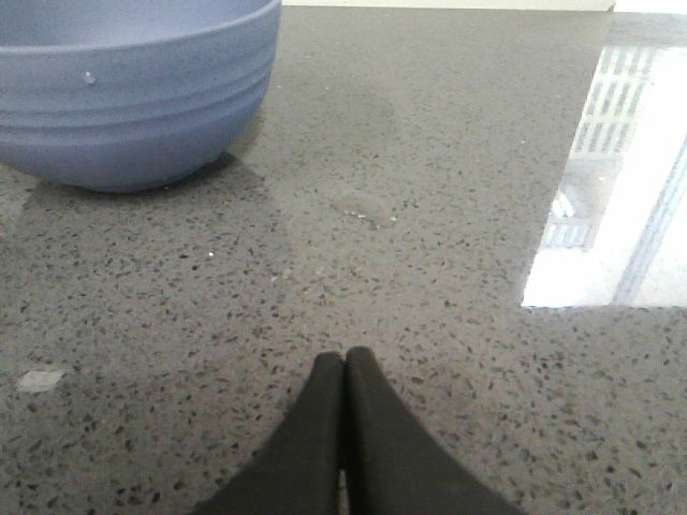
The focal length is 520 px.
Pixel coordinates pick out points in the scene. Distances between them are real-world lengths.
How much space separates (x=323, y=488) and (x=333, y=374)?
0.03 metres

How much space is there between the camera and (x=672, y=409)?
0.495 feet

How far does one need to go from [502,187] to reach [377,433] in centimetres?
19.0

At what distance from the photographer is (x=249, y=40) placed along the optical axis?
0.19m

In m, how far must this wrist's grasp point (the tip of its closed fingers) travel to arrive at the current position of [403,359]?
0.05

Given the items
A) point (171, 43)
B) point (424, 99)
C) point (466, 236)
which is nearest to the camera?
point (171, 43)

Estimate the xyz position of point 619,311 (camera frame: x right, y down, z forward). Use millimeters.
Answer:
(94, 23, 183)

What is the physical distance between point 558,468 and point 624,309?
73 mm

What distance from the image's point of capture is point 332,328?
172 millimetres

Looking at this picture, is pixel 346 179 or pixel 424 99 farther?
pixel 424 99

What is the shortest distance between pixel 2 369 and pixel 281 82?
24.7 cm

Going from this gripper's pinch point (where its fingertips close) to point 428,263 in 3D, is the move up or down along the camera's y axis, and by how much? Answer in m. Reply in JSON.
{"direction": "up", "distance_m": 0.025}

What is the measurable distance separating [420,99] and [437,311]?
0.19m

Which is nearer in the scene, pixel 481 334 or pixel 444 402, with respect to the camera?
pixel 444 402

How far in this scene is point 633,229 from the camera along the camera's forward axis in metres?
0.22

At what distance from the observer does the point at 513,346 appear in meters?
0.17

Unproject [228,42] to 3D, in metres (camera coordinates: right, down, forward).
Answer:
(-0.042, -0.071, 0.184)

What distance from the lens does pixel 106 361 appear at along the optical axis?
15.9 cm

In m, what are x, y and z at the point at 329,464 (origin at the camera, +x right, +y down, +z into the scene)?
(-0.003, 0.030, 0.073)

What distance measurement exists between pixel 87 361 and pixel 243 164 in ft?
0.41

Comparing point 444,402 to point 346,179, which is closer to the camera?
point 444,402

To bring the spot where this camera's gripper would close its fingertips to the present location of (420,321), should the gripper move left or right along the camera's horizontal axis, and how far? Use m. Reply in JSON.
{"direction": "right", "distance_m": 0.024}

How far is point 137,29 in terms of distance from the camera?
285 mm

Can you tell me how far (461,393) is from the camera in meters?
0.15

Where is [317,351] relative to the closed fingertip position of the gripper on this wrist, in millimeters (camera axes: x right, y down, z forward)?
(-10, 1, 47)

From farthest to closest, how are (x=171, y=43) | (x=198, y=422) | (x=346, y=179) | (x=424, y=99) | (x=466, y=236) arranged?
(x=424, y=99)
(x=346, y=179)
(x=466, y=236)
(x=171, y=43)
(x=198, y=422)

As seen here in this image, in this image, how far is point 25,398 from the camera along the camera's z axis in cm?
14.8
